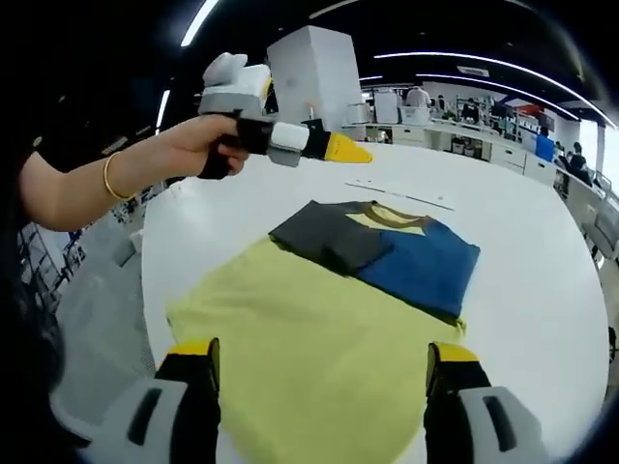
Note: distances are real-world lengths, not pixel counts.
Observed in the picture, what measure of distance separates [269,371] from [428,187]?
0.51 meters

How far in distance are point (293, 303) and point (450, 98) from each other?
19.988 feet

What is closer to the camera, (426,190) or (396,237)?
(396,237)

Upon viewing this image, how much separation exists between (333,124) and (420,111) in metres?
1.35

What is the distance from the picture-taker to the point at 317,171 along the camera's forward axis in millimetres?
666

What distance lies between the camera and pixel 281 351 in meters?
0.19

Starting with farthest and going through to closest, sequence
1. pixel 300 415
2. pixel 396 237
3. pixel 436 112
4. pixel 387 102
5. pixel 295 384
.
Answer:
pixel 436 112, pixel 387 102, pixel 396 237, pixel 295 384, pixel 300 415

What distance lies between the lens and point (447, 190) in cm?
42.1

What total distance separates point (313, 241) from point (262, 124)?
0.20m

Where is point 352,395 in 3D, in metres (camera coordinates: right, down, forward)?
(0.029, 0.130, 0.143)

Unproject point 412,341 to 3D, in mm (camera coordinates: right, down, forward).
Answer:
(91, 92, 169)

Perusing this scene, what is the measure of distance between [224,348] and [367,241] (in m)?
0.25

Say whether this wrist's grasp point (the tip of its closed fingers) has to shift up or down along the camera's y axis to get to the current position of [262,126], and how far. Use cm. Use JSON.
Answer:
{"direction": "up", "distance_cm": 16.7}

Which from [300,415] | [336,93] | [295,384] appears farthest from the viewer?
[336,93]

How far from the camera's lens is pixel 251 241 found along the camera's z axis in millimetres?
382

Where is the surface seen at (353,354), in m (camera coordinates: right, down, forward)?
(0.033, 0.103, 0.175)

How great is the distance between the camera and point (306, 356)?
0.18 m

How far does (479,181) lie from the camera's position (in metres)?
0.45

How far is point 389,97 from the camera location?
5.901 ft

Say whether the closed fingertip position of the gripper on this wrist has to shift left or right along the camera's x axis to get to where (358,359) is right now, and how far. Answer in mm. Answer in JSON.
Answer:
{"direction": "right", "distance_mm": 26}

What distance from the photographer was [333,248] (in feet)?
0.98

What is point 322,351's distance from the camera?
0.607ft

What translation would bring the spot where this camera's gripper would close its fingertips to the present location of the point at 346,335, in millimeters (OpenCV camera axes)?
(17, 35, 65)

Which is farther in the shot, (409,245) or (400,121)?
(400,121)

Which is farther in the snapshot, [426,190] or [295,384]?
[426,190]

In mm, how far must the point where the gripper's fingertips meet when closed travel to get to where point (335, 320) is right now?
86

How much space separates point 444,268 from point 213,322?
31.7 centimetres
